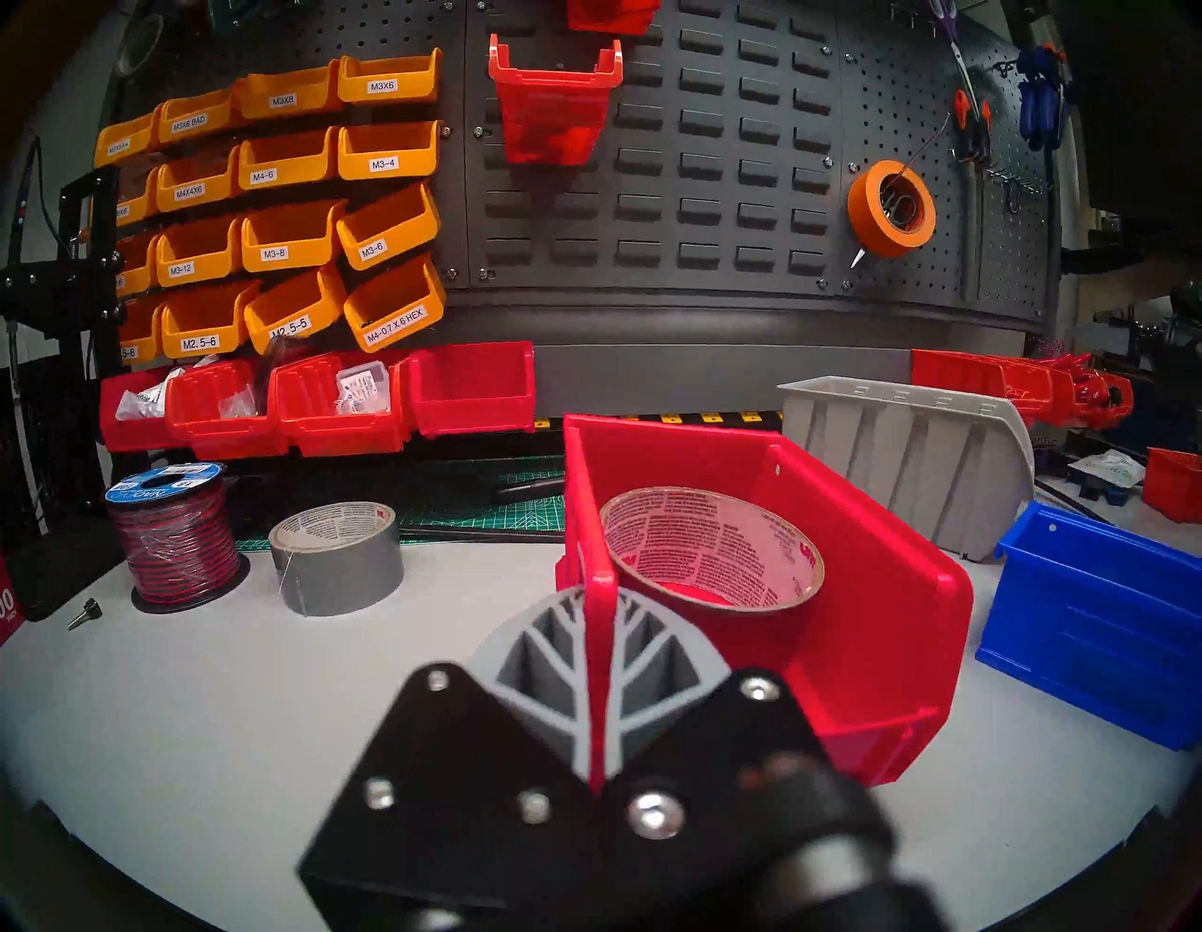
Input: Which side of the image, right or left, is nearer to the grey tape roll?
Output: left
Input: Would a gripper starting at the left edge of the image have less or more risk of hitting the grey tape roll than one at the right edge?
Output: more
